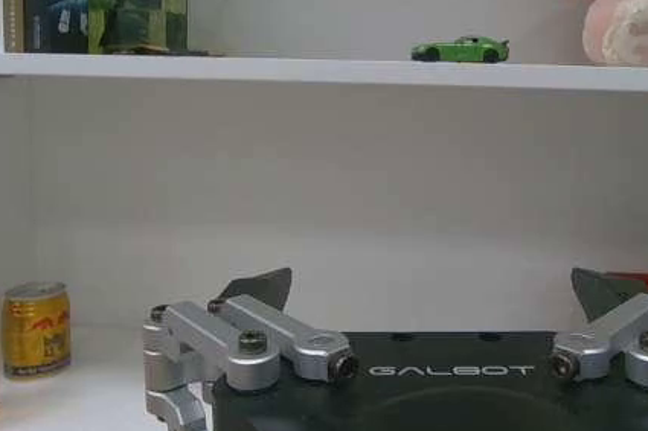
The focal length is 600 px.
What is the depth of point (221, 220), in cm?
75.9
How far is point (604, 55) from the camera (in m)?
0.50
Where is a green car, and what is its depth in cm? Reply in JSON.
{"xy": [462, 51], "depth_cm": 49.6}
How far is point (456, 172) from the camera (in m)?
0.72
